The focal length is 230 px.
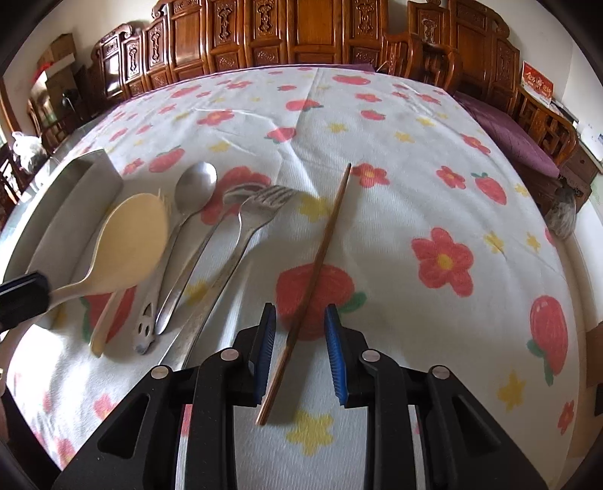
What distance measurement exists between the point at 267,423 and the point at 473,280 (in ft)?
0.535

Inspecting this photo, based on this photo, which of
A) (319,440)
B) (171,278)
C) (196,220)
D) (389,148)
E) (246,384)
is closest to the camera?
(246,384)

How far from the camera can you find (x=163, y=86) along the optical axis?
0.943 m

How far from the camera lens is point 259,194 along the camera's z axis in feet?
0.553

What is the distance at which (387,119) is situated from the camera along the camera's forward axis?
0.257 meters

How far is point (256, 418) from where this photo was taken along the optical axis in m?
0.098

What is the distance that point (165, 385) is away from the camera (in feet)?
0.188

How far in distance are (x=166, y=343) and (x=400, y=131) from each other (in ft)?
1.032

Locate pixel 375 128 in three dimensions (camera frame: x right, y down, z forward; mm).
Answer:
(91, -152, 240)

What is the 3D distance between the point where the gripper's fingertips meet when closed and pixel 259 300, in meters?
0.027

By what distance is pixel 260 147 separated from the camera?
0.221m

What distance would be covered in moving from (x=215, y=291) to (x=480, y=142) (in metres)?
0.396

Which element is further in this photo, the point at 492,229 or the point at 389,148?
the point at 389,148

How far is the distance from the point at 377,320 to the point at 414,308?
2.6 cm

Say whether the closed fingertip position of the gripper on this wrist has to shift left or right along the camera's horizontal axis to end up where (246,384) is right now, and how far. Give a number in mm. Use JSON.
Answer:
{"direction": "left", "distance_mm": 19}

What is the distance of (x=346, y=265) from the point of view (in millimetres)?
145

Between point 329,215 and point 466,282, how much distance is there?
0.370 feet

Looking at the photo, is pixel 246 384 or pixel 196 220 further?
pixel 196 220

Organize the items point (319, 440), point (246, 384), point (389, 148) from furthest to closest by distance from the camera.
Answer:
point (389, 148), point (319, 440), point (246, 384)

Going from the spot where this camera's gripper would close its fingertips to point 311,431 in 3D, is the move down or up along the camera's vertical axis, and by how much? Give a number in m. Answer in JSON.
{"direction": "down", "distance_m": 0.055}

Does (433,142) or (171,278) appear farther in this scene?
(433,142)

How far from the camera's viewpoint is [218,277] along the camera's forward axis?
0.470 ft

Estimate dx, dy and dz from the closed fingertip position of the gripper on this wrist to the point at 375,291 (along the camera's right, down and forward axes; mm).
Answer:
(45, -14, 6)

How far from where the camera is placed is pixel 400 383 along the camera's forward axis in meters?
0.061

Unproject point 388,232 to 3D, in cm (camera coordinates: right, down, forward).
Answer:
(6.3, -1.6, 15.8)

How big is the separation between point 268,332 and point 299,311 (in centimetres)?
3.3

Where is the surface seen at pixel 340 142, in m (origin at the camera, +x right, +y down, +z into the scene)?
(0.042, -0.117, 0.221)
